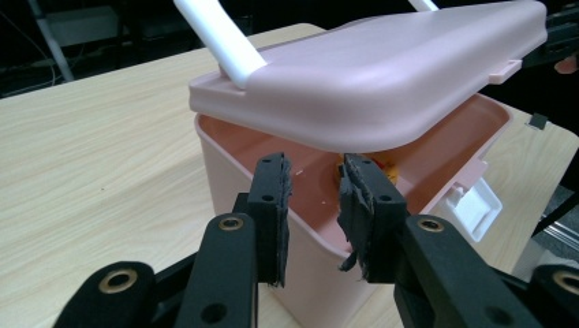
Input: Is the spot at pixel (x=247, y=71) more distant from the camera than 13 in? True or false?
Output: False.
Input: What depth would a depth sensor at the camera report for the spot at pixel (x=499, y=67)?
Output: 6.8 in.
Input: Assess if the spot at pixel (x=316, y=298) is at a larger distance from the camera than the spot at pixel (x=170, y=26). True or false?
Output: False.
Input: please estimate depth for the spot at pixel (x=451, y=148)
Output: 11.6 in.
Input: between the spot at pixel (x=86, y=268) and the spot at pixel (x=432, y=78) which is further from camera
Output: The spot at pixel (x=86, y=268).
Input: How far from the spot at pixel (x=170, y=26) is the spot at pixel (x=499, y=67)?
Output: 52.2 in.
